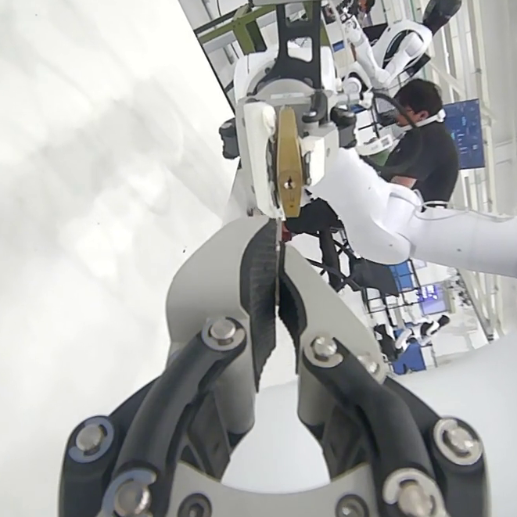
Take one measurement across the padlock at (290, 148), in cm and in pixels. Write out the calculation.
Real size ≈ 5.4 cm
Opposite edges: (290, 107), (290, 217)
Apparent size = 217 − 107 = 110 px
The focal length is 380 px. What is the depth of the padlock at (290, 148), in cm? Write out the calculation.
Distance from the camera = focal length × real size / apparent size = 380 × 5.4 / 110 = 18.7 cm
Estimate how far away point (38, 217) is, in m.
0.24
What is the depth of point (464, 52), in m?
5.21
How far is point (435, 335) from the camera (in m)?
5.71
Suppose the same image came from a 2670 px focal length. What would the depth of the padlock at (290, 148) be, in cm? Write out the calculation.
Distance from the camera = focal length × real size / apparent size = 2670 × 5.4 / 110 = 131.1 cm
